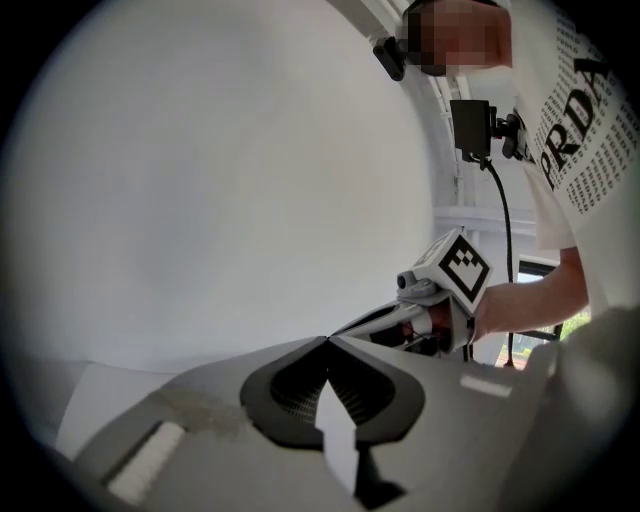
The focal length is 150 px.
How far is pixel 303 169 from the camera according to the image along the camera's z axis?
1.368 ft

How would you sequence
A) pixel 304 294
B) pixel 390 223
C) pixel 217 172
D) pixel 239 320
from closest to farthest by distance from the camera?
pixel 217 172 < pixel 239 320 < pixel 304 294 < pixel 390 223

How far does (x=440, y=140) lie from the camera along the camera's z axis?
115.9 cm

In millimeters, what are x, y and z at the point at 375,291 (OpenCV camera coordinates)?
(280, 162, 723)

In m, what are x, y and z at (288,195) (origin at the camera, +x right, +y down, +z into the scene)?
(-0.088, -0.181, 0.402)

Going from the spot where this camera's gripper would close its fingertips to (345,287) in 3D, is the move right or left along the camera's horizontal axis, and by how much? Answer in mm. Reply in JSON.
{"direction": "right", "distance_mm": 97}

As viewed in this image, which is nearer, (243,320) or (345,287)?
(243,320)

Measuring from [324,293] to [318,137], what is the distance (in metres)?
0.554

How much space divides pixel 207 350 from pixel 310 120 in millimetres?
767

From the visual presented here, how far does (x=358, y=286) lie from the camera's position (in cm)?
64.6

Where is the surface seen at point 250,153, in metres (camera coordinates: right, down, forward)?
(-0.173, -0.265, 0.312)

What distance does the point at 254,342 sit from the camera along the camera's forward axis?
0.401 metres

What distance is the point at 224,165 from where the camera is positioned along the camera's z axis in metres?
0.281

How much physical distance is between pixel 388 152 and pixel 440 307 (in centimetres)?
83.4

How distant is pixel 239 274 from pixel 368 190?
58.2 cm

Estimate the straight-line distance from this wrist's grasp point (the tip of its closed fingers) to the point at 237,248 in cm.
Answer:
31.8

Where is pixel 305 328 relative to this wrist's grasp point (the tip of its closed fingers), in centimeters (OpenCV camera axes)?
(-5.9, 19.7, 40.6)

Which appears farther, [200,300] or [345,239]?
[345,239]

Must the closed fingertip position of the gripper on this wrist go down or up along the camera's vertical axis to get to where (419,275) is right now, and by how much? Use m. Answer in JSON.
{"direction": "up", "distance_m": 0.034}

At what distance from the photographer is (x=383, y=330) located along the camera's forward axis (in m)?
0.132

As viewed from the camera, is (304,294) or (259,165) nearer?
(259,165)

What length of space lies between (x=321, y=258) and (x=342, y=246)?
10.2cm

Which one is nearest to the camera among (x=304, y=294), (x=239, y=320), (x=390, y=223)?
(x=239, y=320)

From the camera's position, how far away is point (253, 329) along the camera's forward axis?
0.395 metres

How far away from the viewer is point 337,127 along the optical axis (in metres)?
0.466

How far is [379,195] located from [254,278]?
0.626 meters

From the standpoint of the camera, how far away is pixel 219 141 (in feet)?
0.850
